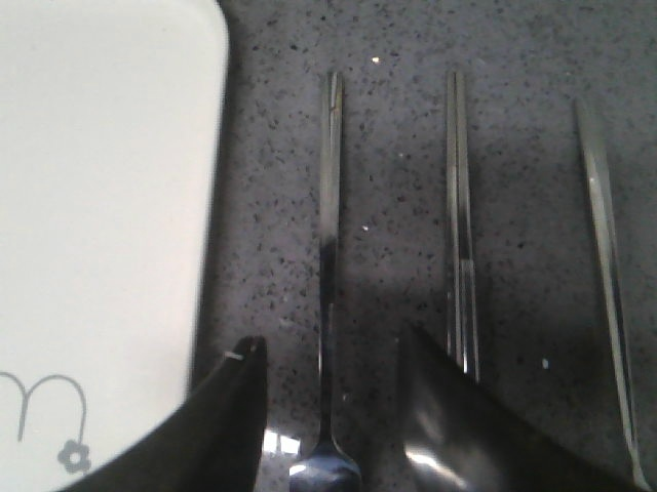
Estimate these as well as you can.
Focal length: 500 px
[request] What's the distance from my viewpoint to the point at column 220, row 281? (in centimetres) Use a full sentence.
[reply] The estimated depth of the point at column 220, row 281 from the camera is 19.2 cm.
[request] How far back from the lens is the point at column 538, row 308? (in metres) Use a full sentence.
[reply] The z-distance from the camera to the point at column 538, row 308 is 0.188 m.
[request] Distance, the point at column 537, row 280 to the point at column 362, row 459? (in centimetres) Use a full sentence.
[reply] The vector from the point at column 537, row 280 to the point at column 362, row 459 has a length of 9.1 cm.
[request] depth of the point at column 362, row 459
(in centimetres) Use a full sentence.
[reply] The z-distance from the camera to the point at column 362, row 459 is 18.1 cm.
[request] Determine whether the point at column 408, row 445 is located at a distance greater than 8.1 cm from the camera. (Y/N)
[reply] Y
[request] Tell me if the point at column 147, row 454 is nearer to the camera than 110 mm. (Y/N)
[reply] Y
